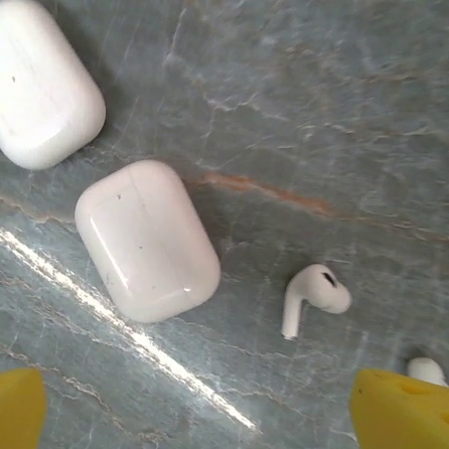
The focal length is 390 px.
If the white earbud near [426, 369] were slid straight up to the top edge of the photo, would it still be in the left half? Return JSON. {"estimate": "no"}
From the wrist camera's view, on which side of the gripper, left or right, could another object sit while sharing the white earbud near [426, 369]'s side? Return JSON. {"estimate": "right"}
